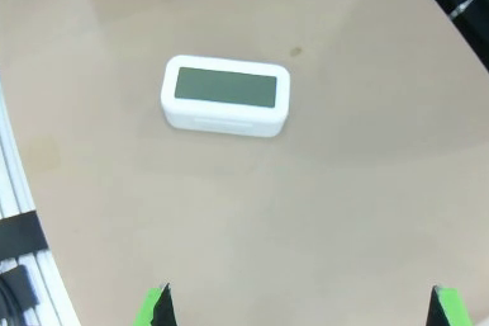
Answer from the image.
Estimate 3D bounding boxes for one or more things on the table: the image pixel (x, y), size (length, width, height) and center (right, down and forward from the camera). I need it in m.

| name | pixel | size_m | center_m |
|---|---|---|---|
| white digital clock | [221, 95] | [0.135, 0.076, 0.046] | [-0.021, -0.070, 0.507] |

